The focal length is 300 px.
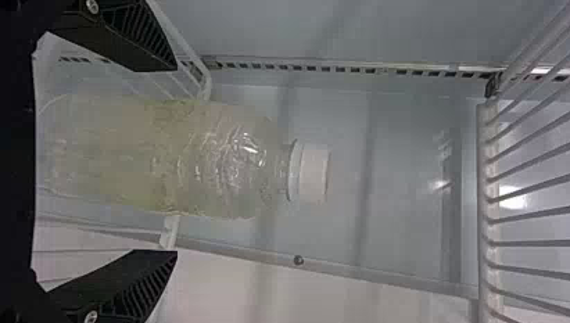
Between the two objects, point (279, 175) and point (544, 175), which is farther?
point (544, 175)

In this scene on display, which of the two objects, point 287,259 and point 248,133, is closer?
point 248,133

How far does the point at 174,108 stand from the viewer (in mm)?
146

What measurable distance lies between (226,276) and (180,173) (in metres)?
0.18

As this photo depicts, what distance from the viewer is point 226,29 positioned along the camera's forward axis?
10.30 inches

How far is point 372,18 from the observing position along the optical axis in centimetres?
22.2

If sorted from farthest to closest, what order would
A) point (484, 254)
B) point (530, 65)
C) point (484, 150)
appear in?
point (484, 150) > point (484, 254) > point (530, 65)

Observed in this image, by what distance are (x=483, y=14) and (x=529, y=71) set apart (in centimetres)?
5.2

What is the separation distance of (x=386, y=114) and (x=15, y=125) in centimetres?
29.3

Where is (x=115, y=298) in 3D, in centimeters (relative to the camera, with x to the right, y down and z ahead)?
(-6.2, 5.1, 11.1)

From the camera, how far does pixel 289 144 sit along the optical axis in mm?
145

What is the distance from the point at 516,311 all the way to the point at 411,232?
0.313 feet

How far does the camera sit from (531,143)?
26.6cm

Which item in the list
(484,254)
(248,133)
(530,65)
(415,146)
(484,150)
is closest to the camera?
(248,133)

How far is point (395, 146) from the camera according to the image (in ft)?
0.99

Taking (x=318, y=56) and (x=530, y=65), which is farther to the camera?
(x=318, y=56)

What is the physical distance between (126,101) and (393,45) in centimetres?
20.5

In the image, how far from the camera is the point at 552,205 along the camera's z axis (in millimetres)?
261

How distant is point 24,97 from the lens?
0.243 feet

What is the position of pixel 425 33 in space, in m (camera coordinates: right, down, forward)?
(0.108, -0.098, 0.228)

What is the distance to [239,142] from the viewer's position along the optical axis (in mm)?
133

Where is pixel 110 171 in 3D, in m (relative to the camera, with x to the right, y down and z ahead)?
(-0.085, 0.005, 0.146)

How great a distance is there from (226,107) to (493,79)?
0.787 ft
